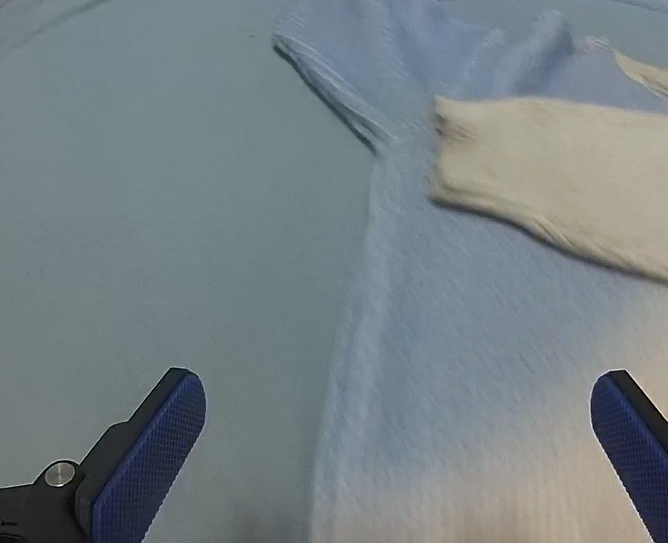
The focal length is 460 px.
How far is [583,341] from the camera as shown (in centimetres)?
25.9

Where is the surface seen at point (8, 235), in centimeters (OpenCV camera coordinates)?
(-27.6, -2.3, 31.6)

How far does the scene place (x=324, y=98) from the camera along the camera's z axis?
1.260 ft

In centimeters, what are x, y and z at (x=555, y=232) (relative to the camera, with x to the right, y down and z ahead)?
(15.4, -2.5, 29.4)

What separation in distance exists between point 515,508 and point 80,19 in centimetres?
70.3

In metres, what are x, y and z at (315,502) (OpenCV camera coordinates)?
(-0.012, 0.115, 0.209)

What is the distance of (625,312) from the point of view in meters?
0.268

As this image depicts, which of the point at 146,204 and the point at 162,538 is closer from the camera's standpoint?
the point at 162,538

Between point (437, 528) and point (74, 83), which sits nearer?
point (437, 528)

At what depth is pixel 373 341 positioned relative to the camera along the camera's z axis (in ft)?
0.837

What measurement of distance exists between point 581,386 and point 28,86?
0.606 meters

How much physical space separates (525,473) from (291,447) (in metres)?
0.128

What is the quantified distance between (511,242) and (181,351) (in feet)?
0.743

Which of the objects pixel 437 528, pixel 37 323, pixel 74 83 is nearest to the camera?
pixel 437 528

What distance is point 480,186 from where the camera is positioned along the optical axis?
30.9 cm

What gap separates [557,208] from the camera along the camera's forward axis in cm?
30.1

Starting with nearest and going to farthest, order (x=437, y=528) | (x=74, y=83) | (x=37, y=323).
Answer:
1. (x=437, y=528)
2. (x=37, y=323)
3. (x=74, y=83)

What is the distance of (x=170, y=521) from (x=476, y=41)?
502mm

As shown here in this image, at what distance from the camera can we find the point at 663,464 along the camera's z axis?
66 millimetres

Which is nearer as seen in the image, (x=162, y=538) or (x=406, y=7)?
(x=162, y=538)

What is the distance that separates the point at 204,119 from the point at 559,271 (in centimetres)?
31.2

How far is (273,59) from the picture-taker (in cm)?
42.3

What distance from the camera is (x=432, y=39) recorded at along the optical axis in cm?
42.3
